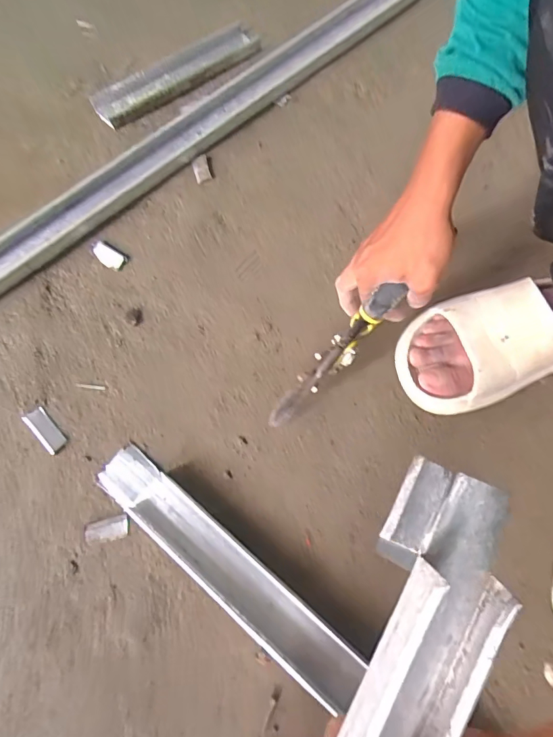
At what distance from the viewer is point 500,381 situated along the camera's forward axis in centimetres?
43.0

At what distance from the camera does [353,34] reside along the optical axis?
0.633 metres

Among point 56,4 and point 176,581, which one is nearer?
point 176,581

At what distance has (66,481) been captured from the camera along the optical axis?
44.2 centimetres

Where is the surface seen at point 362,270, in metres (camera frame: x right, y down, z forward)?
(0.077, -0.088, 0.402)

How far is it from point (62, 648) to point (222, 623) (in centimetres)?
13.9

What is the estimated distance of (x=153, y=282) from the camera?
0.520m

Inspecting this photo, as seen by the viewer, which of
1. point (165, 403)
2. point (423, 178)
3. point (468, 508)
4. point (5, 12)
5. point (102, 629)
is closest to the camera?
point (468, 508)

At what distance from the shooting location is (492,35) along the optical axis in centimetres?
30.7

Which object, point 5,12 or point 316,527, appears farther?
point 5,12

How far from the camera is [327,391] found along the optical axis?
0.480 metres

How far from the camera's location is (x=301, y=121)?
23.90 inches

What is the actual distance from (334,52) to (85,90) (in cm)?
35.2

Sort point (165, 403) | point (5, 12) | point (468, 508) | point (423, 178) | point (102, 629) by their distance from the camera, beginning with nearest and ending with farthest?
point (468, 508)
point (423, 178)
point (102, 629)
point (165, 403)
point (5, 12)

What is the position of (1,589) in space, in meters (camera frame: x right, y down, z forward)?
(-0.248, 0.199, 0.407)

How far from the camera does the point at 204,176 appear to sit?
0.563 m

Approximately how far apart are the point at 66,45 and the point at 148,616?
1.100 meters

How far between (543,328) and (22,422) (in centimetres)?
51.2

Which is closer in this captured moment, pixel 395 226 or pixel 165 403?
pixel 395 226

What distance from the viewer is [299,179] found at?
57.5cm

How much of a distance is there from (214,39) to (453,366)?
1.895 feet

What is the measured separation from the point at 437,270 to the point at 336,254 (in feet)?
0.573

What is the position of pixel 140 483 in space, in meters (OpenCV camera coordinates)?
(-0.134, 0.113, 0.442)
